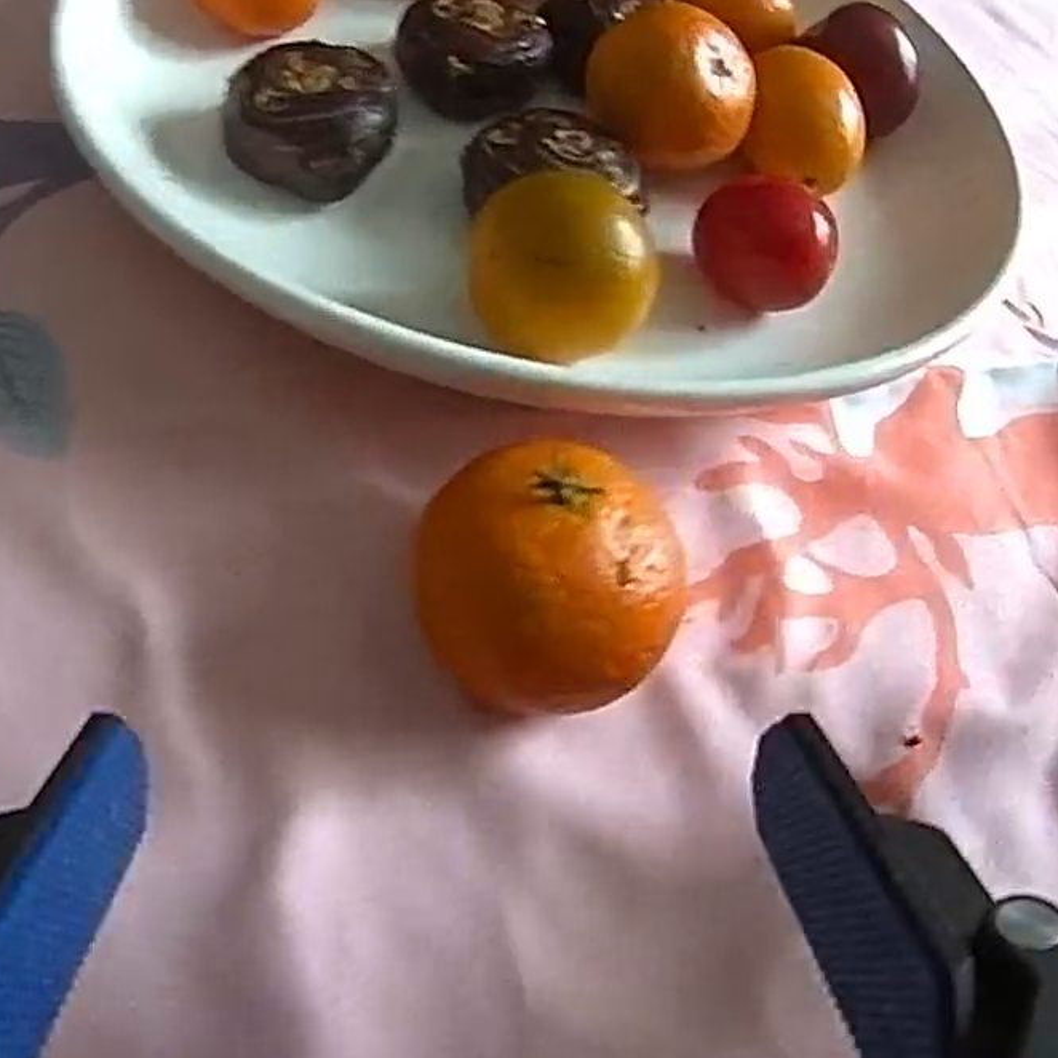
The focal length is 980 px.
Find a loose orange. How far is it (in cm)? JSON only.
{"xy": [548, 576], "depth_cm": 14.2}
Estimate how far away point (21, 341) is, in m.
0.192
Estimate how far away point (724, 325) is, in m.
0.209
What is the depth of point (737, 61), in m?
0.208
